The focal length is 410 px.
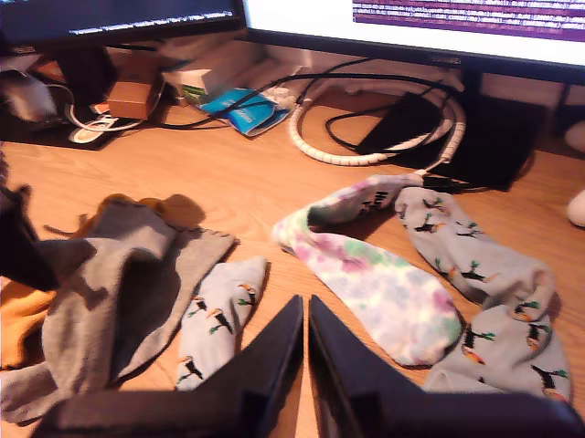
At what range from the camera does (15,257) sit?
30.0 cm

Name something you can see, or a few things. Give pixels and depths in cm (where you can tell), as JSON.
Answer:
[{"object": "printed sock", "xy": [224, 311], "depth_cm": 34.6}, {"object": "tie-dye sock", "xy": [384, 292]}]

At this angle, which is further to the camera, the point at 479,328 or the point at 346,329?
the point at 479,328

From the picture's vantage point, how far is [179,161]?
1.844 ft

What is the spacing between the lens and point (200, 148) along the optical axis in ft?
1.904

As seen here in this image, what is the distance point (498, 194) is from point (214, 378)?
414 mm

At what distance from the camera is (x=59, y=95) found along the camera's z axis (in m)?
0.698

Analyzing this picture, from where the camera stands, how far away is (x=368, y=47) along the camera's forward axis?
463 mm

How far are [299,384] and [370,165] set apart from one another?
40.7 centimetres

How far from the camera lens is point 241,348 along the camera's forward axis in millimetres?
342

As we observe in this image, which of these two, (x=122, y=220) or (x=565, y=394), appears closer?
(x=565, y=394)

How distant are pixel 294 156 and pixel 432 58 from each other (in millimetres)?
197

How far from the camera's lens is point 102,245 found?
34.6cm

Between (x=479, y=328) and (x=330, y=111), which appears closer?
(x=479, y=328)

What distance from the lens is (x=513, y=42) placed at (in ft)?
1.243

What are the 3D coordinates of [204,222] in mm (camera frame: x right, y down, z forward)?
(-106, 1, 466)

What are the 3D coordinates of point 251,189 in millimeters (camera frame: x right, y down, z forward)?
(-56, -38, 498)

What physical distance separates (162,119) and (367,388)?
646mm
